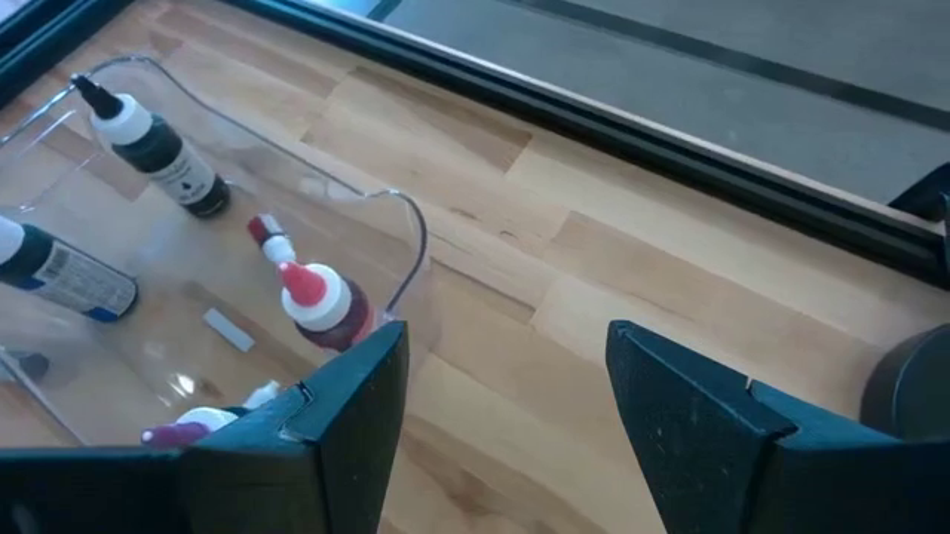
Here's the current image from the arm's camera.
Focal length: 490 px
**Question:** To keep a tool well away from the red-capped bottle located at (324, 301), on which side of the taller dark bottle located at (143, 138) should it wait, left or right in the image?
**Answer:** Left

**Question:** Suppose the image were accidentally flipped horizontally. Would the red-capped bottle located at (324, 301) then show up to the left or right of the taller dark bottle located at (143, 138)?
**Answer:** Left

